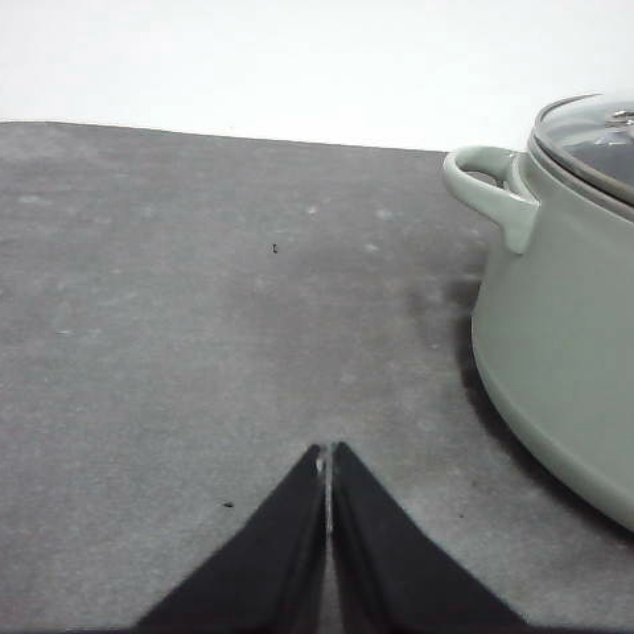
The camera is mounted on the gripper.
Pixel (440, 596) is 15.0 cm above the table.
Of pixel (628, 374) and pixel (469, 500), pixel (469, 500) is lower.
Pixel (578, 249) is 11.7 cm above the table.
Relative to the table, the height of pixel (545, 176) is 13.3 cm.
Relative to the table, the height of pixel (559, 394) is 5.8 cm.
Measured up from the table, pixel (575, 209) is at 12.9 cm.
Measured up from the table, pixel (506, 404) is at 3.2 cm.
